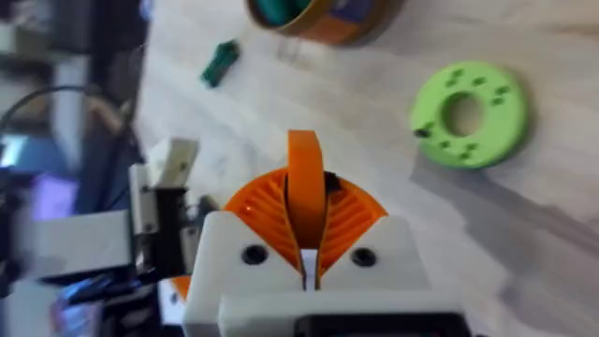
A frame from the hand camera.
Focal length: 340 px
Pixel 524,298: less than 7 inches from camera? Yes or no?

No.

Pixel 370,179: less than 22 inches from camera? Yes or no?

Yes.

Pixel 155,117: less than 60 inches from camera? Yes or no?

Yes.

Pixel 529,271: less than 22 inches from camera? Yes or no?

Yes.

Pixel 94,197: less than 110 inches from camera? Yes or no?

Yes.

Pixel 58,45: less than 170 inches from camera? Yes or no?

Yes.

